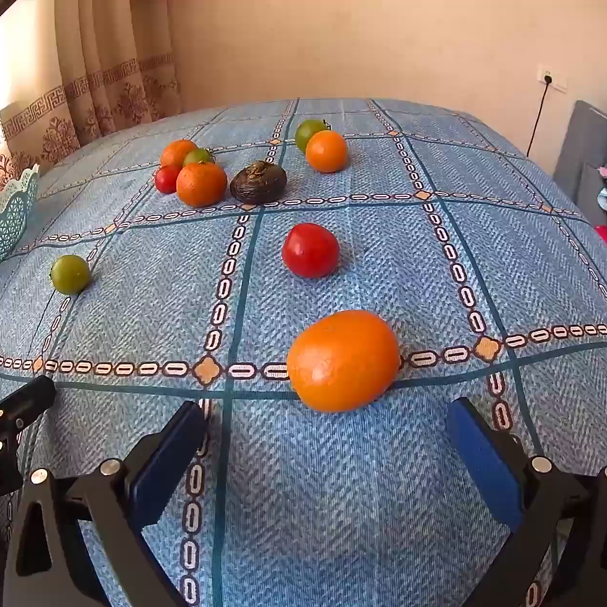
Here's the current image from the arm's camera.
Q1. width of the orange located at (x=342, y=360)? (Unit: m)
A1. About 0.040 meters across.

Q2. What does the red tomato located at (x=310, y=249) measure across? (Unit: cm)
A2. 2.8 centimeters, roughly.

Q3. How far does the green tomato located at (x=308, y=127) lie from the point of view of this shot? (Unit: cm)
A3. 23.1 centimeters from the camera.

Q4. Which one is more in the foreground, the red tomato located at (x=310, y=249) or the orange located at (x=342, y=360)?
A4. It's the orange.

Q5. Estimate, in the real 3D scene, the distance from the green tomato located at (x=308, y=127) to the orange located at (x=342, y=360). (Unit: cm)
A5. Around 23.2 centimeters, point to point.

